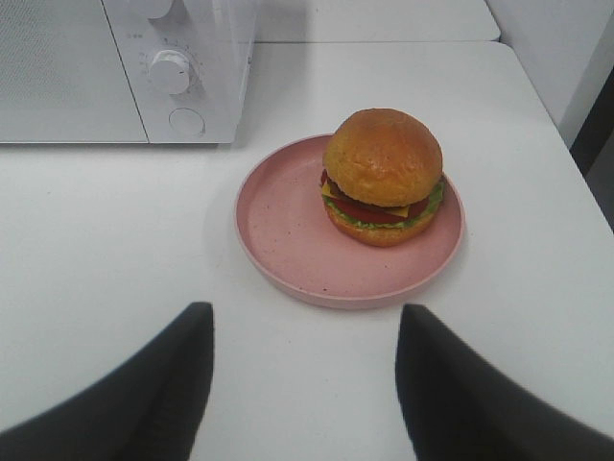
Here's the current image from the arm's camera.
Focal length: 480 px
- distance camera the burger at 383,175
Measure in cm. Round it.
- The estimated depth of the burger at 383,175 from the camera is 39 cm.
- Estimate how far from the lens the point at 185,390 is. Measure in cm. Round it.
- The estimated depth of the point at 185,390 from the camera is 9 cm.
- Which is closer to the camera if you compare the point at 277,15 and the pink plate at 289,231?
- Of the point at 277,15 and the pink plate at 289,231, the camera is closer to the pink plate at 289,231.
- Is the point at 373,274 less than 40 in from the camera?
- yep
